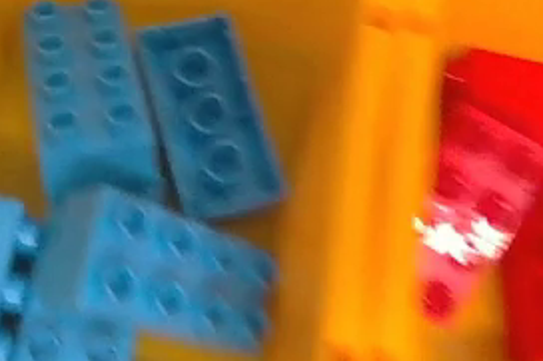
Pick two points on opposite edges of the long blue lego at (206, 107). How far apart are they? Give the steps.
Real size ≈ 6.5 cm
Endpoints: (181, 22), (238, 213)
Size in pixels = √((238 − 181)² + (213 − 22)²) = 199 px
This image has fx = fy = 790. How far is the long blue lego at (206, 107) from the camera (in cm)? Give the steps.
Depth = focal length × real size / size in pixels = 790 × 6.5 / 199 = 25.8 cm
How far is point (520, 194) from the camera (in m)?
0.235
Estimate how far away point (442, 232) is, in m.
0.236
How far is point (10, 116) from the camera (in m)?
0.253
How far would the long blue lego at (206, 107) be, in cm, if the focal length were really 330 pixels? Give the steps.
Depth = focal length × real size / size in pixels = 330 × 6.5 / 199 = 10.8 cm
